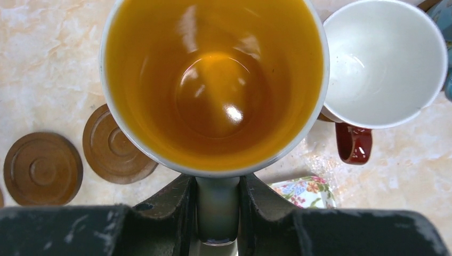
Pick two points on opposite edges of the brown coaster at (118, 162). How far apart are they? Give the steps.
Physical size: about 10.2 cm
Edges: (87, 122), (137, 180)
Size in the image = sqrt((137 - 87)^2 + (180 - 122)^2) = 77 px
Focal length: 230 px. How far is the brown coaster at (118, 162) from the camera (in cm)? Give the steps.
Distance from the camera = focal length * physical size / size in the image = 230 * 10.2 / 77 = 30.5 cm
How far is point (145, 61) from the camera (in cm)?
11.3
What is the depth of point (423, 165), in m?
0.27
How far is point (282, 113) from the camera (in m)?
0.11
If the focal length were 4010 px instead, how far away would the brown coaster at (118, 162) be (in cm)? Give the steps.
Distance from the camera = focal length * physical size / size in the image = 4010 * 10.2 / 77 = 531.2 cm
